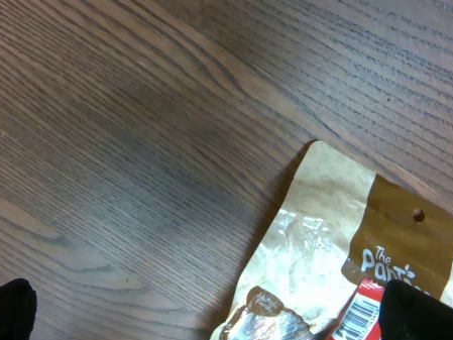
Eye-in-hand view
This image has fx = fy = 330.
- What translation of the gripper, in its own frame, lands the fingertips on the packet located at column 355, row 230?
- 8.8 centimeters right, then 3.4 centimeters down, then 8.6 centimeters forward
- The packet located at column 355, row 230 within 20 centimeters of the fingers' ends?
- Yep
